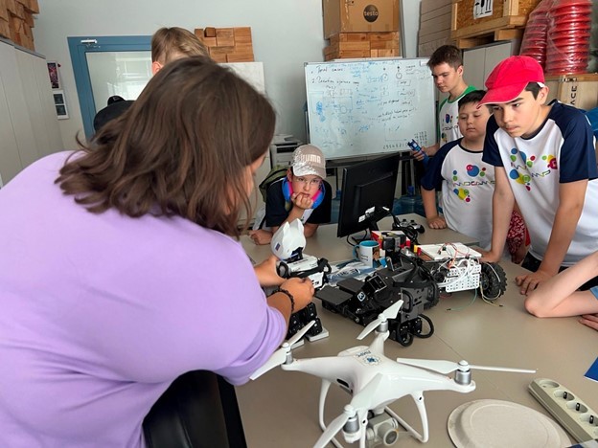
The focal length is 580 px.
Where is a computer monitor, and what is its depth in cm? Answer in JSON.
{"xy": [367, 193], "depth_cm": 237.4}
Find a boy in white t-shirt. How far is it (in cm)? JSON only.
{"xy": [462, 176], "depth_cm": 277.2}
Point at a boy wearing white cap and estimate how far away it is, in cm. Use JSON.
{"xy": [298, 195], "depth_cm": 252.5}
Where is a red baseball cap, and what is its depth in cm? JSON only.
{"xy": [512, 78], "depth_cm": 213.0}
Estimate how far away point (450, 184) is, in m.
2.830
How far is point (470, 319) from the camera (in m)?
1.902
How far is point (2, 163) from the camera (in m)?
3.367
